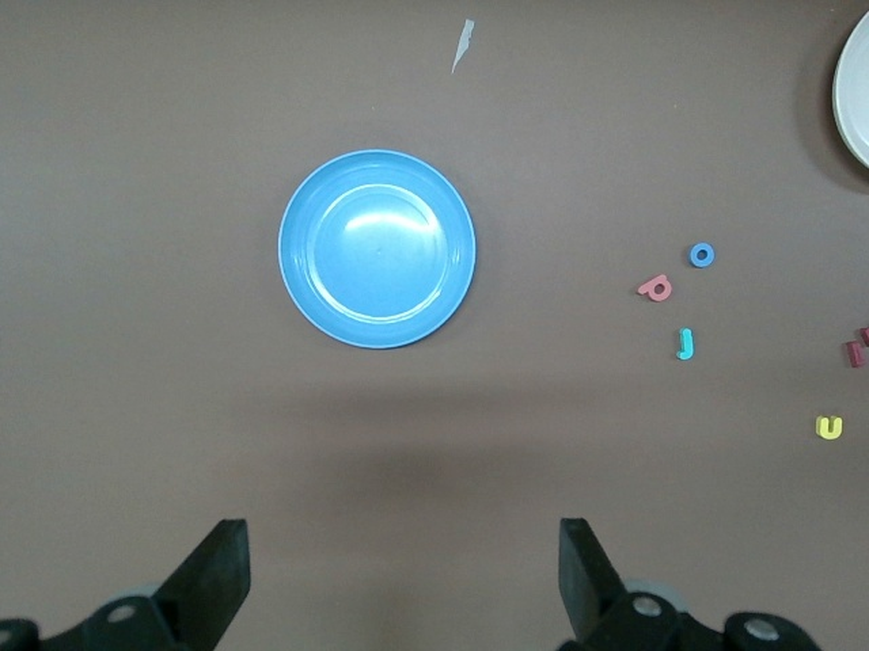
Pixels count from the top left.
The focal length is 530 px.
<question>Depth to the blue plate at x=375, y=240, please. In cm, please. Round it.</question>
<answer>About 55 centimetres</answer>
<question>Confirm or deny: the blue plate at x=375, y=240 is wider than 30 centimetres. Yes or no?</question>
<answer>No</answer>
